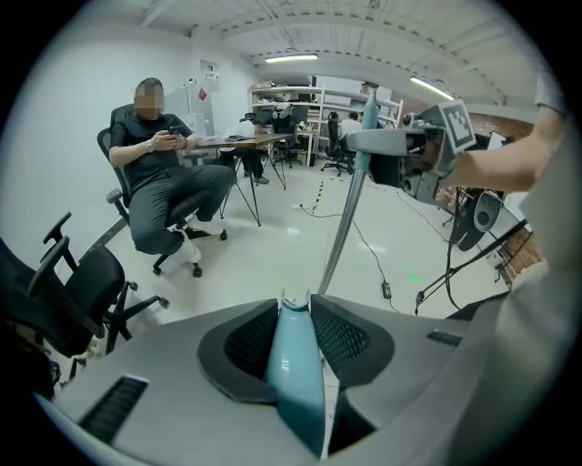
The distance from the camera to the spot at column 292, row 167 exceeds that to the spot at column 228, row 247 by 170cm.
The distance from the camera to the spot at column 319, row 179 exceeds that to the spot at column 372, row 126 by 218cm.
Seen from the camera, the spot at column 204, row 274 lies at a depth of 85cm.
